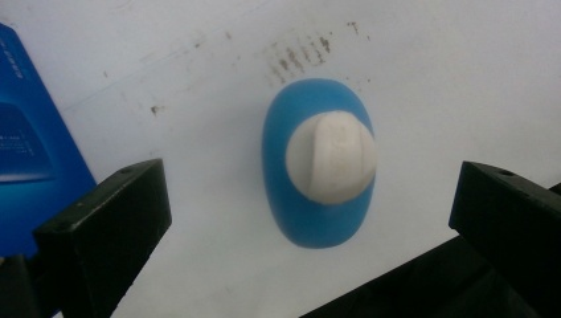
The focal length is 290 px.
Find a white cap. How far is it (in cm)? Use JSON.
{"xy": [332, 149], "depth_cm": 9.2}
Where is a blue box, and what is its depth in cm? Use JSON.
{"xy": [45, 175], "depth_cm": 22.8}
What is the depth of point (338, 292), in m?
0.30
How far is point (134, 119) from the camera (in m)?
0.28
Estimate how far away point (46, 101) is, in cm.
26.9
